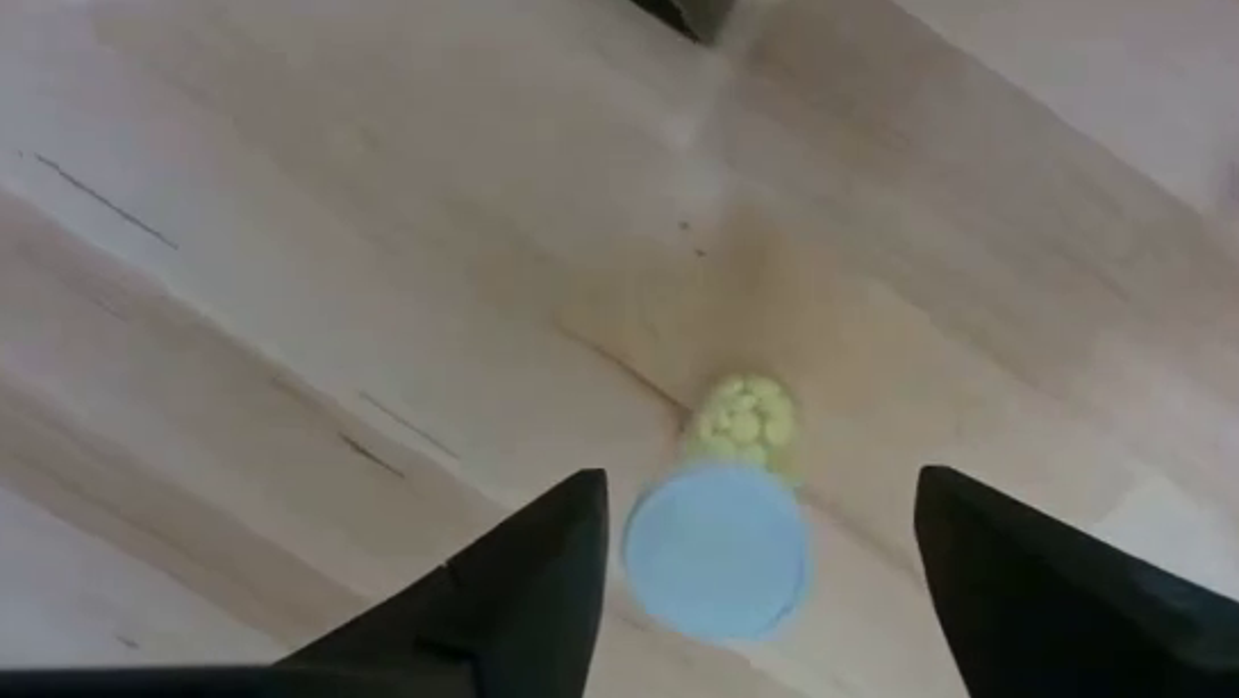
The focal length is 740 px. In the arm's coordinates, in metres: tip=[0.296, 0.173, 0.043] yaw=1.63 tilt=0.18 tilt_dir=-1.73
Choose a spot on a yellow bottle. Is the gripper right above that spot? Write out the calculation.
Yellow bottle: pixel (726, 524)
Where the gripper would land: (781, 506)
Gap right in the image ≈ -0.007 m
Gap up in the image ≈ -0.001 m
Image right, in the arm's axes = (cos(yaw), sin(yaw)) = (cos(1.63), sin(1.63)) = (-0.059, 0.998)
Image up, in the arm's axes = (-sin(yaw), cos(yaw)) = (-0.998, -0.059)
Move = gap right × image right + gap up × image up = -0.007 × (-0.059, 0.998) + (-0.001) × (-0.998, -0.059) = (0.001, -0.007) m
Target = tip + move = (0.296, 0.173) + (0.001, -0.007) = (0.297, 0.166) m
Distance to move = √(0.001² + (-0.007)²) = 0.007 m
Lined up (within 0.02 m)? 0.007 < 0.02, so yes
